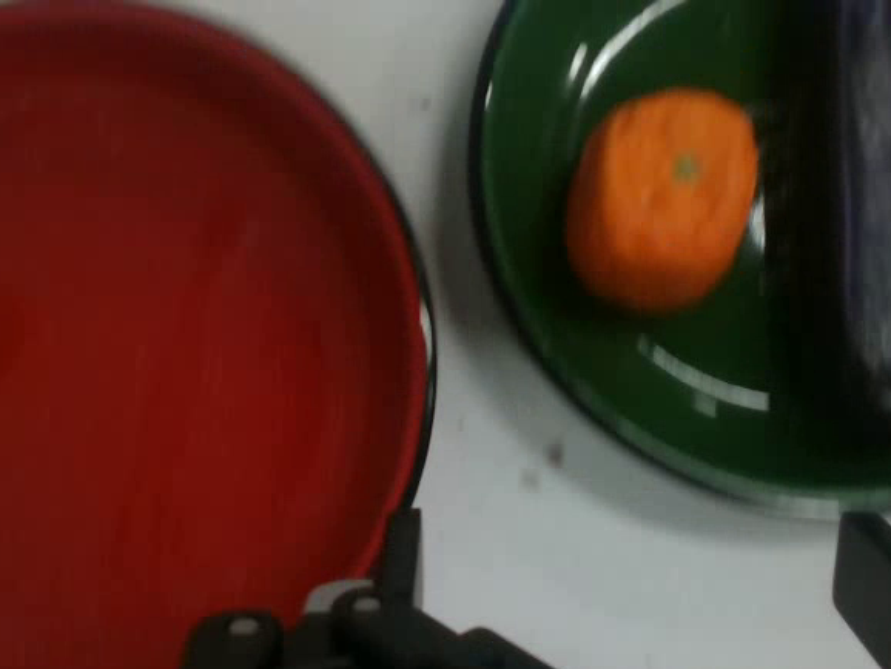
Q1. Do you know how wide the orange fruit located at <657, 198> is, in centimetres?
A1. approx. 5.4 centimetres

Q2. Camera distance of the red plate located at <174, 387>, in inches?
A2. approx. 12.4 inches

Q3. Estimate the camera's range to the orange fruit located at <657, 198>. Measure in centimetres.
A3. approx. 27.6 centimetres

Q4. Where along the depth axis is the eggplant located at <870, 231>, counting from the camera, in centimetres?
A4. approx. 28.7 centimetres

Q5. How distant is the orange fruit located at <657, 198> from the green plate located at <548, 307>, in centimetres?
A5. approx. 5.2 centimetres

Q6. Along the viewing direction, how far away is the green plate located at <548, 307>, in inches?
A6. approx. 12.1 inches

